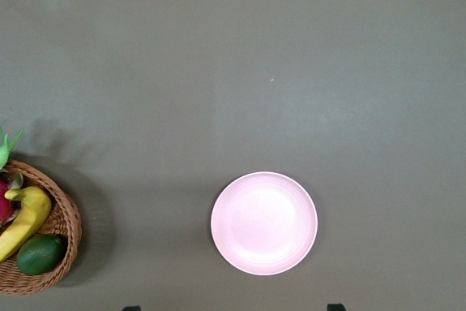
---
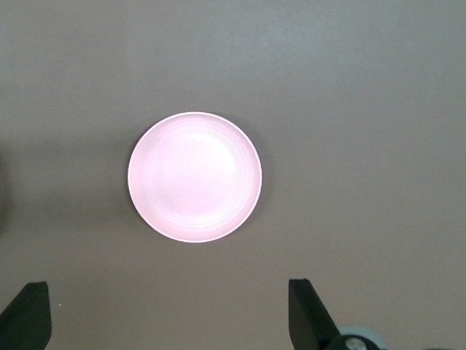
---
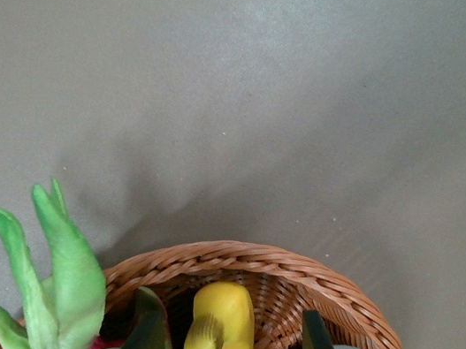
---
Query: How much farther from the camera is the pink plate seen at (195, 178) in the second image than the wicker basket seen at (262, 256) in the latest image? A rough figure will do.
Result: 42 cm.
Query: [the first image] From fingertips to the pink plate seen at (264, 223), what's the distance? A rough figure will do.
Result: 43 cm.
